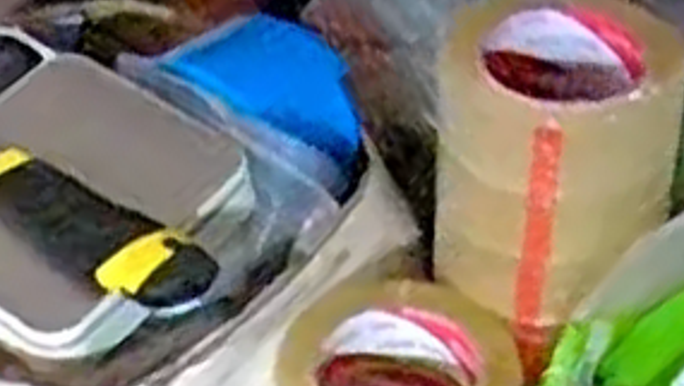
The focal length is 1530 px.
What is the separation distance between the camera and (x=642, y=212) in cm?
73.7

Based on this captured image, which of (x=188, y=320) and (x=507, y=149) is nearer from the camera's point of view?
(x=507, y=149)

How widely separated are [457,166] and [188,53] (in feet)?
0.58

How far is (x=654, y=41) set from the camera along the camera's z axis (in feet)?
2.35

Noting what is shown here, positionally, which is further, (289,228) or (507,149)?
(289,228)

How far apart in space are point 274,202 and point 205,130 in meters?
0.06

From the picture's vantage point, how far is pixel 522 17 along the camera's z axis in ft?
2.52

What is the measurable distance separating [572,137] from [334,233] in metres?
0.13

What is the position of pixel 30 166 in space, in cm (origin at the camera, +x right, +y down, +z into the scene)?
(-15.7, -1.4, 78.1)

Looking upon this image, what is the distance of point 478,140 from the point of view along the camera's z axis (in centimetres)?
70.5

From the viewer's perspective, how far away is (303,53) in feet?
2.76

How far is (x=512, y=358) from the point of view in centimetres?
75.2

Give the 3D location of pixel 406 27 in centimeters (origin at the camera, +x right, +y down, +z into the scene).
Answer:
(4.3, -10.9, 100.1)

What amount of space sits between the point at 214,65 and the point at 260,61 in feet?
0.08

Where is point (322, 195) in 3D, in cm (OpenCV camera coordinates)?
(-1.0, 0.1, 78.8)

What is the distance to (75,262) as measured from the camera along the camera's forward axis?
749 millimetres

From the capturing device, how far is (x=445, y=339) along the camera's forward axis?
29.42 inches

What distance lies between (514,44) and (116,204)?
216 mm

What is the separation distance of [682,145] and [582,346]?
11.7cm

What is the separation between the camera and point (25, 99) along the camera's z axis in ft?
2.64

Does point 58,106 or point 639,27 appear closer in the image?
point 639,27
